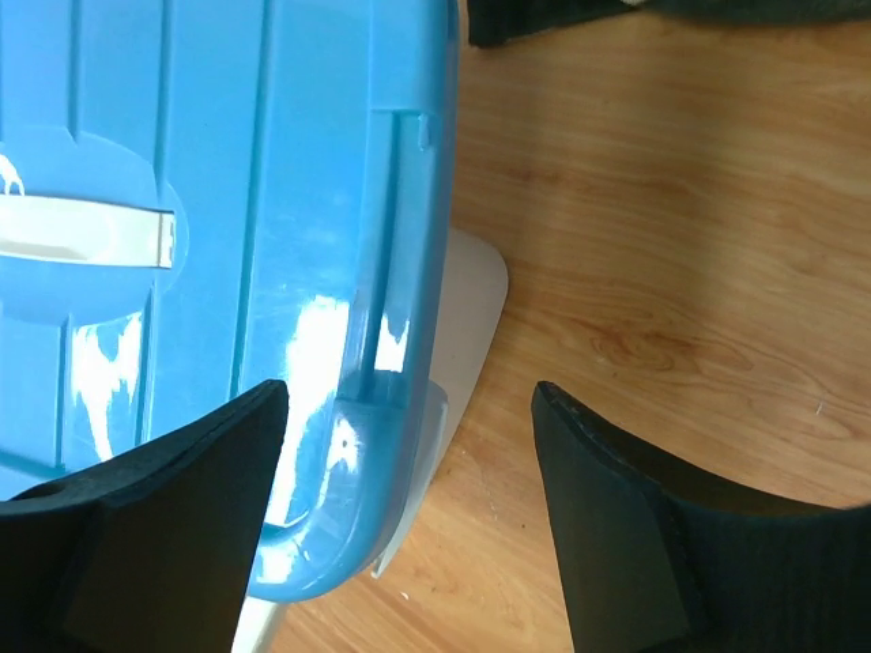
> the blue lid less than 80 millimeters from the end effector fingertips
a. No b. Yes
a. No
